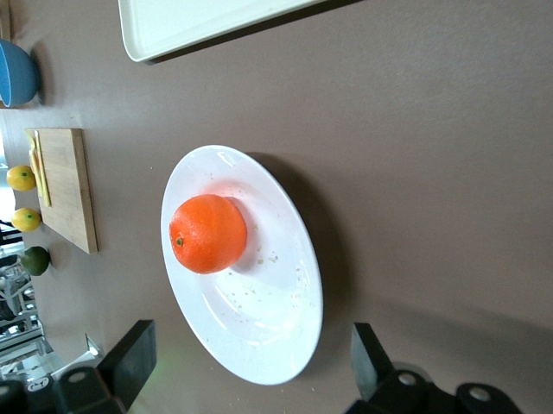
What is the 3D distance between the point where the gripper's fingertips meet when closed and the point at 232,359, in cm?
19.0

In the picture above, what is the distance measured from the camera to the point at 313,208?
0.271m

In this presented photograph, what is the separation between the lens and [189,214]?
29.1 centimetres

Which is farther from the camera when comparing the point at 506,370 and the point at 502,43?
the point at 506,370

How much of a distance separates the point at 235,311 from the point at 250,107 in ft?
0.678

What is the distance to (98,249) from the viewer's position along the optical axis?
651mm

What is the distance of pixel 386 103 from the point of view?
0.704 ft

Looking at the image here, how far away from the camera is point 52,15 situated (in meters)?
0.589

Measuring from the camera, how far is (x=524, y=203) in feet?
0.573

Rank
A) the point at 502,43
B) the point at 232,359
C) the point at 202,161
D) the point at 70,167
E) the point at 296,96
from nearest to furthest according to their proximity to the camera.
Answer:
the point at 502,43
the point at 296,96
the point at 202,161
the point at 232,359
the point at 70,167

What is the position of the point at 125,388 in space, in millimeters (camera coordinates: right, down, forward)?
(-55, 65, 119)

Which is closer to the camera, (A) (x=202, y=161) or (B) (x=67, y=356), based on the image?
(A) (x=202, y=161)

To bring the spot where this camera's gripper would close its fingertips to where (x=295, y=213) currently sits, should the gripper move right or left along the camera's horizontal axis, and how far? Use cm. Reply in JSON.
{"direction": "right", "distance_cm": 2.2}

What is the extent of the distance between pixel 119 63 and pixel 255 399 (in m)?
0.461

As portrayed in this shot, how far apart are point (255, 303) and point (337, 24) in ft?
0.822

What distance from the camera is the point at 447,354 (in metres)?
0.217

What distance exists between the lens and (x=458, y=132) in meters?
0.189

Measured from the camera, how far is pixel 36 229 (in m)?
1.015

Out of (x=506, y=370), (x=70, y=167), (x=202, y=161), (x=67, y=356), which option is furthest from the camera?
(x=67, y=356)

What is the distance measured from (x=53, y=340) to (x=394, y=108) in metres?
1.392

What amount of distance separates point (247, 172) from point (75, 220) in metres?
0.548

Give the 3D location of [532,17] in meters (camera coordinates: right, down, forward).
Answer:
(0.122, -0.092, 0.159)

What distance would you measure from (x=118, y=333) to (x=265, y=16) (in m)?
0.641

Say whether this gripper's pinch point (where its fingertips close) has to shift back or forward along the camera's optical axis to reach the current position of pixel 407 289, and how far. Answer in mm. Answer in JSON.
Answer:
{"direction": "forward", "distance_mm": 64}

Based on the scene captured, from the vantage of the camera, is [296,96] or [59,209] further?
[59,209]

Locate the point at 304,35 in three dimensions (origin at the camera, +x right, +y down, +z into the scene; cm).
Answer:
(1.9, -12.8, 24.7)

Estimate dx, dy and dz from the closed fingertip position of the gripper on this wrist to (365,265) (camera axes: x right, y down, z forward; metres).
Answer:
(0.075, -0.018, 0.084)
